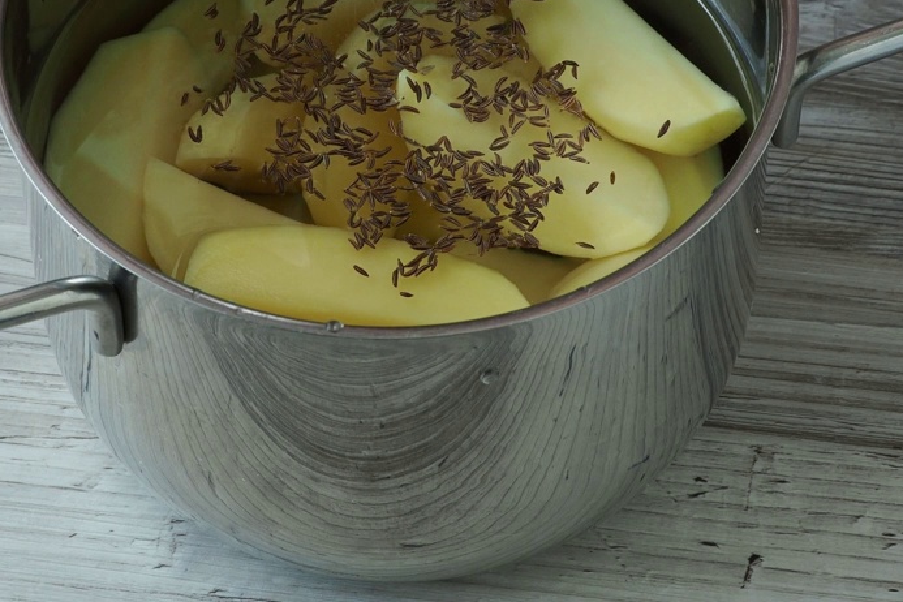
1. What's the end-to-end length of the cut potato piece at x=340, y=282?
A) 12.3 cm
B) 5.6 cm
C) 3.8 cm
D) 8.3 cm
D
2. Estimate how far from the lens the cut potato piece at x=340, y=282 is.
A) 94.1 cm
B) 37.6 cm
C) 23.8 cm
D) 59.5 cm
D
